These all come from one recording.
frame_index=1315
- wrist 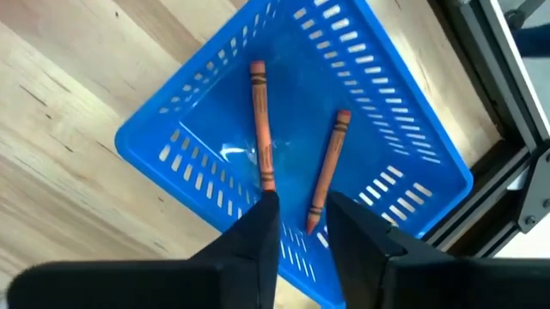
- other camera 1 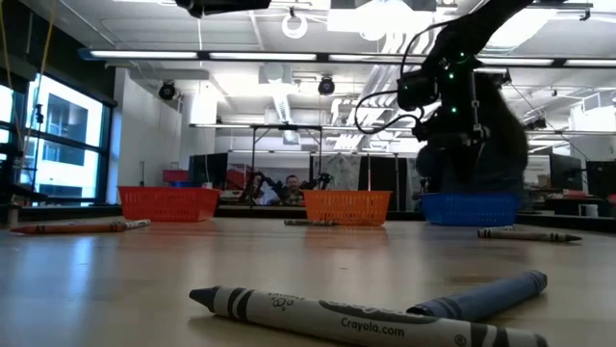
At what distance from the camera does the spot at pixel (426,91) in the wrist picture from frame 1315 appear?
20.0 centimeters.
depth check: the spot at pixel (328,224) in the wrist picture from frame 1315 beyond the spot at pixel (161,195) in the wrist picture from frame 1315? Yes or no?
No.
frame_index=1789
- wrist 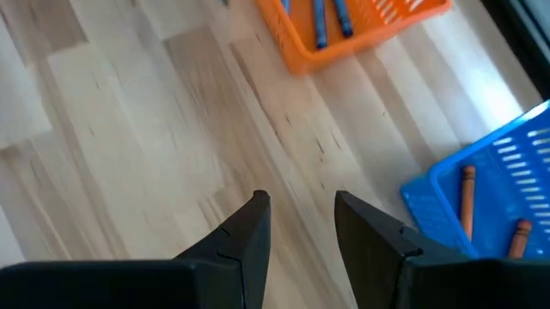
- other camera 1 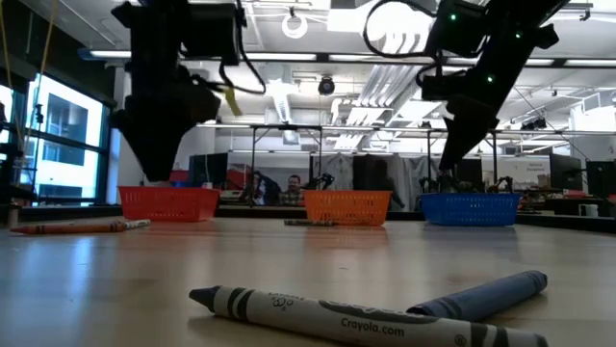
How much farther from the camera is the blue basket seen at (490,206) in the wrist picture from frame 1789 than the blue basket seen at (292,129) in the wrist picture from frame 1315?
3.8 centimeters.
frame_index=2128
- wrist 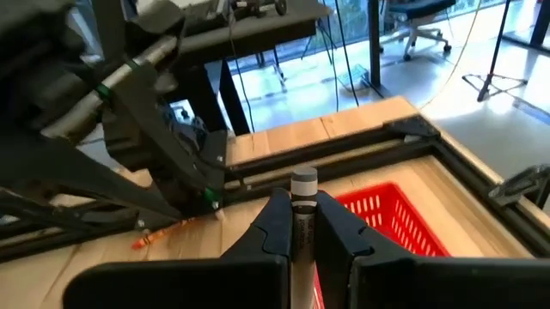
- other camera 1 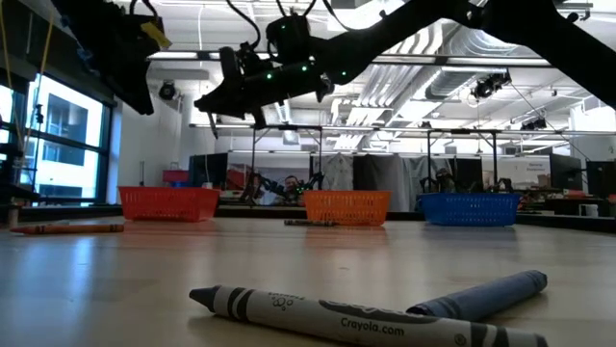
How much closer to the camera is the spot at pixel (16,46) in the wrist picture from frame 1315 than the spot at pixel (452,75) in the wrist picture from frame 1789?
10.4 centimeters.
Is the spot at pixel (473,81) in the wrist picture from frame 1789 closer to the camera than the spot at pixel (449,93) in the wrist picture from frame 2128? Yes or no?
Yes.
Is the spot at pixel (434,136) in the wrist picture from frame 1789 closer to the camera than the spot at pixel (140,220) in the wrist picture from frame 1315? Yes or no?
No.
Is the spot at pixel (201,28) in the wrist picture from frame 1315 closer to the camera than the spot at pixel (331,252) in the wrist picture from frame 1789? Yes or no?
Yes.
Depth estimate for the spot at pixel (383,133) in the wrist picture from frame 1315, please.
19.0 centimeters.
